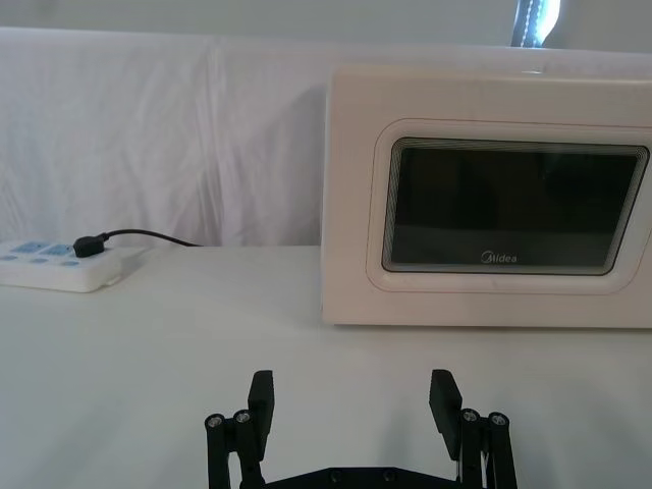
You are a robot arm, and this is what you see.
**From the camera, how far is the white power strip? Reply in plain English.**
I'd say 18.7 inches.

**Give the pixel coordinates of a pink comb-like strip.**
There isn't a pink comb-like strip in this view.

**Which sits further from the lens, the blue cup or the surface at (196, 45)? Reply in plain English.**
I don't see any blue cup in this image.

